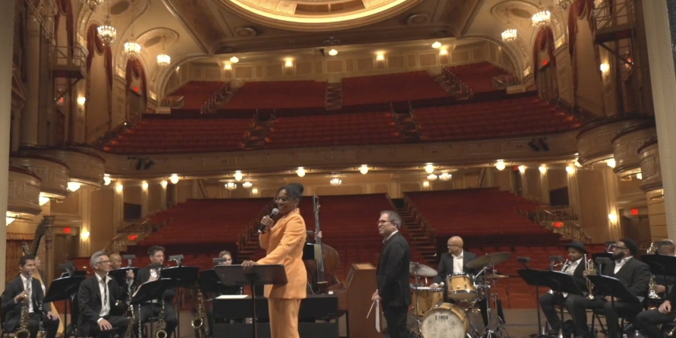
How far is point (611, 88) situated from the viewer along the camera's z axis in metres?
16.2

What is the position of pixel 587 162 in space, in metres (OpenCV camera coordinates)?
(6.44, -0.16, 13.90)

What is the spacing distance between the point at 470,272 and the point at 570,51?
14.5 metres

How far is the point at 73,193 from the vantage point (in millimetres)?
16750

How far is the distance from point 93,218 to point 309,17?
12.6 metres

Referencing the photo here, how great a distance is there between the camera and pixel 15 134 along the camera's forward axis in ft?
43.8

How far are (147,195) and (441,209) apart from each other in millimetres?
11337

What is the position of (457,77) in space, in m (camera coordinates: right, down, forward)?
(5.55, -4.22, 24.81)

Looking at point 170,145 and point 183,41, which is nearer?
point 170,145

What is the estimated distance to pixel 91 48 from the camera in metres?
18.3

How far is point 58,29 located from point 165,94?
9.15 meters

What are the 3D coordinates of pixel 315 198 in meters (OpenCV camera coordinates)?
(-0.22, 0.29, 4.97)

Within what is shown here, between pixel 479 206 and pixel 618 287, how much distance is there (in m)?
11.3

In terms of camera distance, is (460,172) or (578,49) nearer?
(578,49)

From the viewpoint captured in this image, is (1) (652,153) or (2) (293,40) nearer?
(1) (652,153)

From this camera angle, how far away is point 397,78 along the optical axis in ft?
84.0

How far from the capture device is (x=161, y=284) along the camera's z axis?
4.96 meters

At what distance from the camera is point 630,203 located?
51.8 feet

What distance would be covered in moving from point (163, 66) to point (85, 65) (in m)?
6.36

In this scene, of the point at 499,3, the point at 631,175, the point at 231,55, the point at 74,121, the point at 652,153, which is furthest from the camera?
the point at 231,55

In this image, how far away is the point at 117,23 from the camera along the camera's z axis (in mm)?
19842

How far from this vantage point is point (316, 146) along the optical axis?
17.0 meters

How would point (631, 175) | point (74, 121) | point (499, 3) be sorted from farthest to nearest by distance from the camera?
point (499, 3), point (74, 121), point (631, 175)
